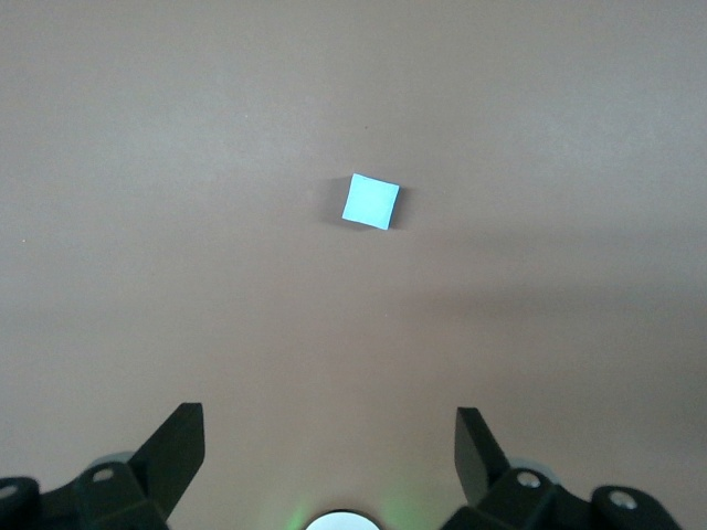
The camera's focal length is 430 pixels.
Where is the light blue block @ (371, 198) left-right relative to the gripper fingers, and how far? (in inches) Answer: 1.1 right
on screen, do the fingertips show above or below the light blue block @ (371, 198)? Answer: below
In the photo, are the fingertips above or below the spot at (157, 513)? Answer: above
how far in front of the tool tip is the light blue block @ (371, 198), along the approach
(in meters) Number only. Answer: 0.397
